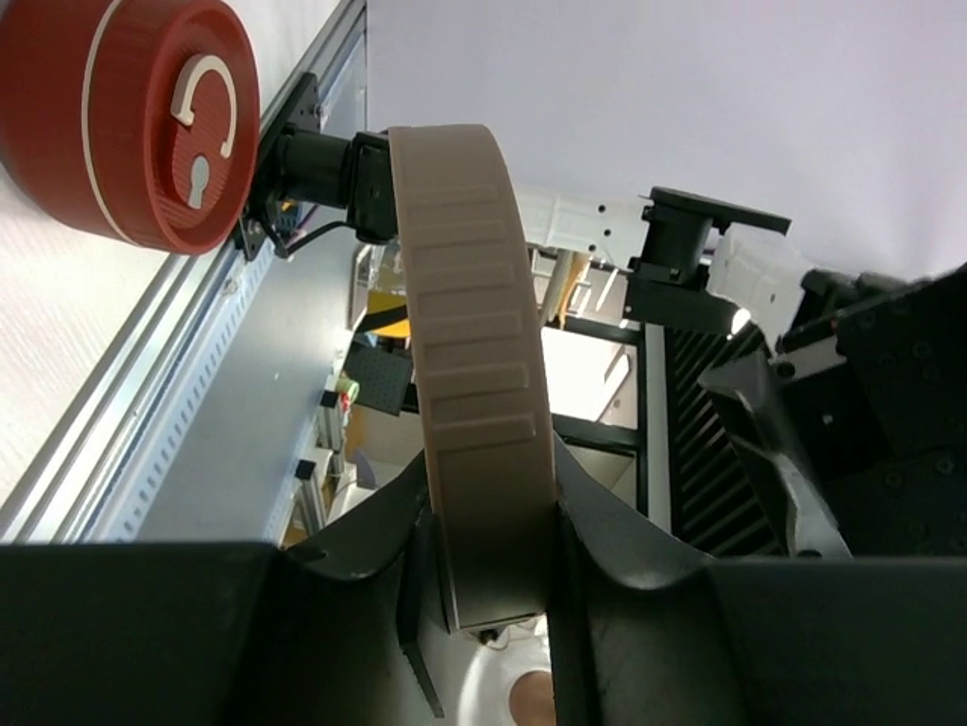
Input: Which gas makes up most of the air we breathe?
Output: Nitrogen
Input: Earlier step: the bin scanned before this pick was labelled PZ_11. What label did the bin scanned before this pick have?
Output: PZ_11
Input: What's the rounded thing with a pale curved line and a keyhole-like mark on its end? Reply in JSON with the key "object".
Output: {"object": "red container"}
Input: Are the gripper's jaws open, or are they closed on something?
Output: Closed on an object
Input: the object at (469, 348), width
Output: About 2.0 cm, judging by the image.
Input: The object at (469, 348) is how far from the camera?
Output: I'd say 8.9 cm.
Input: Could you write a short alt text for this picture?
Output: A robot gripper's dark jaws hold a long beige ridged object beside a table with a red container on it.
